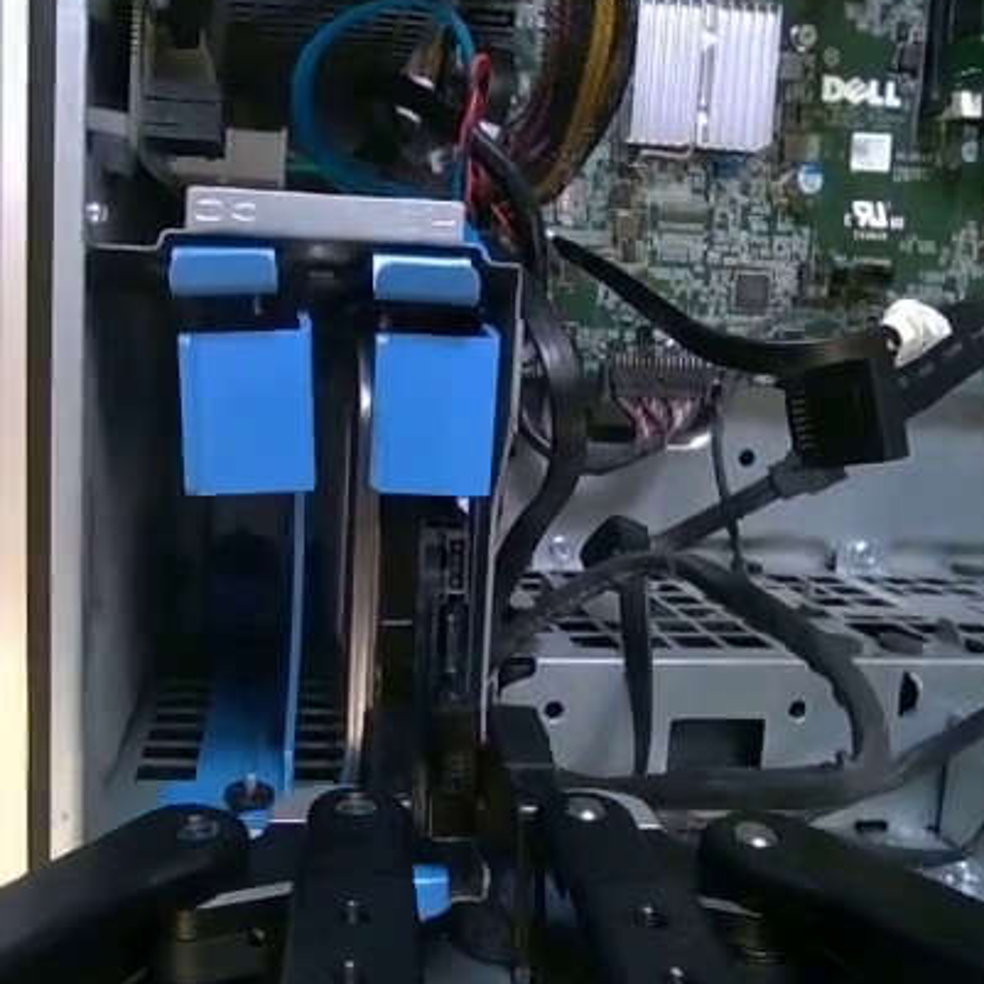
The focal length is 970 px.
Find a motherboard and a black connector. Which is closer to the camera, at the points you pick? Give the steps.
Motherboard: at (877, 202), depth ≈ 30.0 cm
Black connector: at (845, 406), depth ≈ 12.7 cm
Depths: 12.7 < 30.0
Answer: black connector
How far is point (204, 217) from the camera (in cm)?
15.1
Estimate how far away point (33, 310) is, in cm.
13.9
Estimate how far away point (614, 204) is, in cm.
29.2
